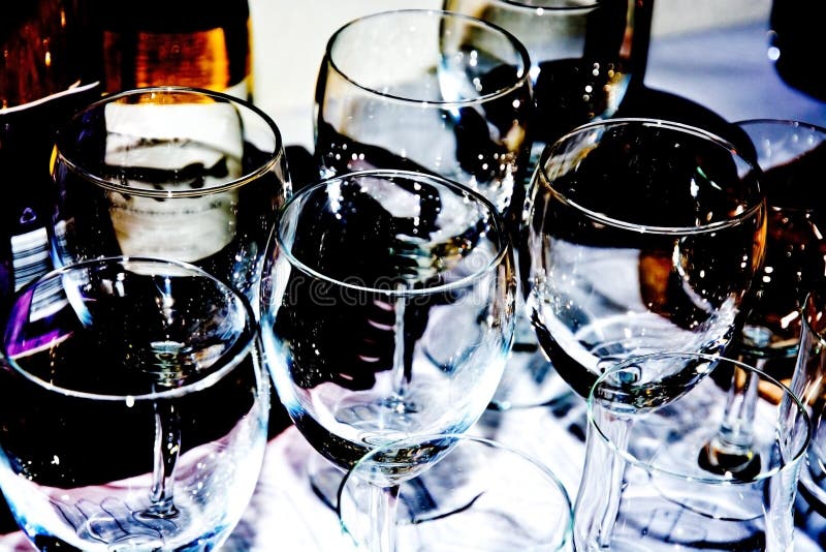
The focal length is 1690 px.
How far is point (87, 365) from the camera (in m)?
0.538
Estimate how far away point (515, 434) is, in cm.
63.0
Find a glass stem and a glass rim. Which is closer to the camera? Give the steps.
Glass stem: pixel (614, 482), depth ~ 48.8 cm
Glass rim: pixel (411, 177), depth ~ 55.9 cm
Depths: 48.8 < 55.9
Answer: glass stem
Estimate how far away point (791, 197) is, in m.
0.740
